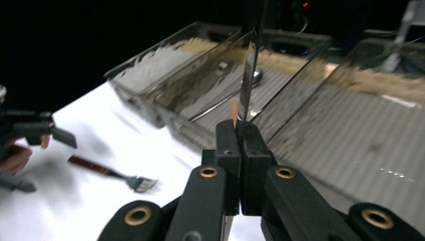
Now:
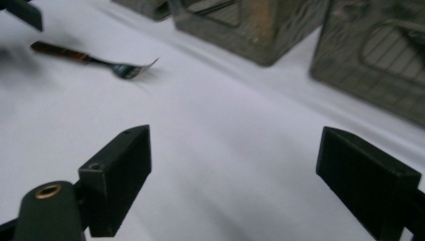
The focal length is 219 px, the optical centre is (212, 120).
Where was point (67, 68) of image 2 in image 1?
[94, 179]
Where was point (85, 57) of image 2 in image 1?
[107, 171]
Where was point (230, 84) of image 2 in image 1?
hidden
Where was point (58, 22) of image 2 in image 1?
[86, 129]
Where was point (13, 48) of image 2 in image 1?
[56, 160]
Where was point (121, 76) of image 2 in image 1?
[133, 188]
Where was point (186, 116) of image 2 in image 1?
hidden
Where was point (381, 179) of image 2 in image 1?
on the gripper
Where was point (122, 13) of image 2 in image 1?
[133, 118]
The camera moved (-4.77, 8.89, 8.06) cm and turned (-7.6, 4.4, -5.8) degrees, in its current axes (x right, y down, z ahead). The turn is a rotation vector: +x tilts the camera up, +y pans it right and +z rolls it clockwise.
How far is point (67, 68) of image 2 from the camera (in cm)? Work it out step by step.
Match in image 1: (94, 179)
Lens distortion: small
With the camera's turn undone = (94, 179) rotated by (7.6, -4.4, 5.8) degrees = (70, 138)
Parallax in y = 138 − 68 = 70 px
Pixels from centre = 138 − 120 = 18 px
Depth = (focal length × move down − pixels from centre × move ahead) ÷ parallax = (219 × 8.89 − 18 × 8.06) ÷ 70 = (1946.91 − 145.08) ÷ 70 = 1801.83 ÷ 70 = 25.7 cm
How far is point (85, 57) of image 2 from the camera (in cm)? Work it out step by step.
Match in image 1: (107, 171)
Lens distortion: small
With the camera's turn undone = (107, 171) rotated by (7.6, -4.4, 5.8) degrees = (84, 131)
Parallax in y = 131 − 57 = 74 px
Pixels from centre = 131 − 120 = 11 px
Depth = (focal length × move down − pixels from centre × move ahead) ÷ parallax = (219 × 8.89 − 11 × 8.06) ÷ 74 = (1946.91 − 88.66) ÷ 74 = 1858.25 ÷ 74 = 25.1 cm
